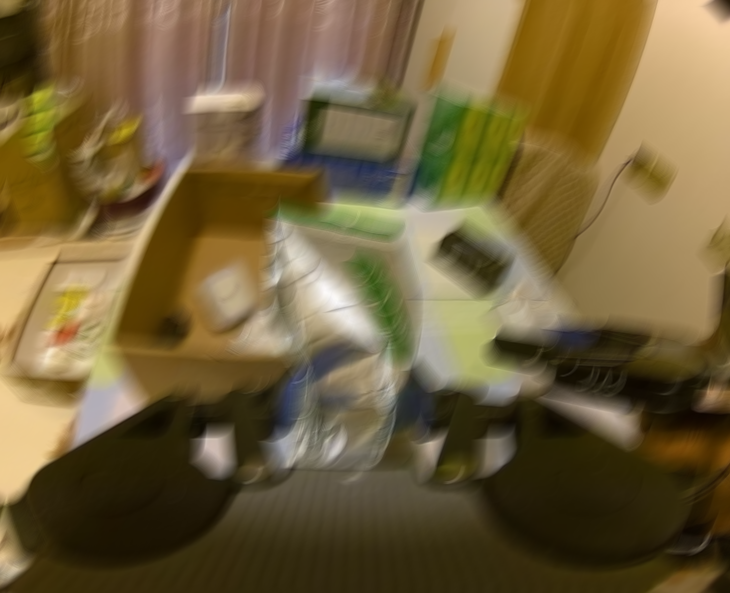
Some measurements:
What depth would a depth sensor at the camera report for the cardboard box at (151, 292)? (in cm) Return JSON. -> {"estimate_cm": 33.3}
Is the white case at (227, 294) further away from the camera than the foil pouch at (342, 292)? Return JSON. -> {"estimate": true}
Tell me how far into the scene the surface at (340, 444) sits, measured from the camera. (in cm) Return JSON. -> {"estimate_cm": 12.5}
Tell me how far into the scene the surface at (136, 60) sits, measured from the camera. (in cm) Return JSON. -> {"estimate_cm": 106.3}
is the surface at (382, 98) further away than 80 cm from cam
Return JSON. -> {"estimate": false}
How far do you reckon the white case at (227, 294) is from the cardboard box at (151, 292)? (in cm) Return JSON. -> {"estimate_cm": 10.0}
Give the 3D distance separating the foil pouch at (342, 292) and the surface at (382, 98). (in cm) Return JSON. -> {"estimate_cm": 59.1}
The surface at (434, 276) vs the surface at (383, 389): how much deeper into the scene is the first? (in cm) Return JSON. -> {"estimate_cm": 45.4}
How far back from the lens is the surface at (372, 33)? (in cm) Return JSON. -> {"estimate_cm": 120.0}
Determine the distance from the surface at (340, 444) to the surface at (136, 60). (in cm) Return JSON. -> {"estimate_cm": 178.8}
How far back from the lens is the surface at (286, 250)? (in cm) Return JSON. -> {"estimate_cm": 15.1}
